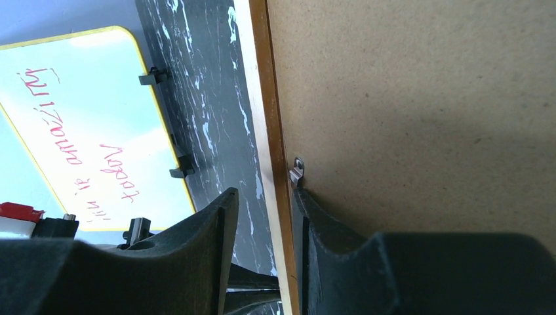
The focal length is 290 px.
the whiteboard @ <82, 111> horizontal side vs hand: left
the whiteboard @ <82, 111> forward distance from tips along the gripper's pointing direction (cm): 26
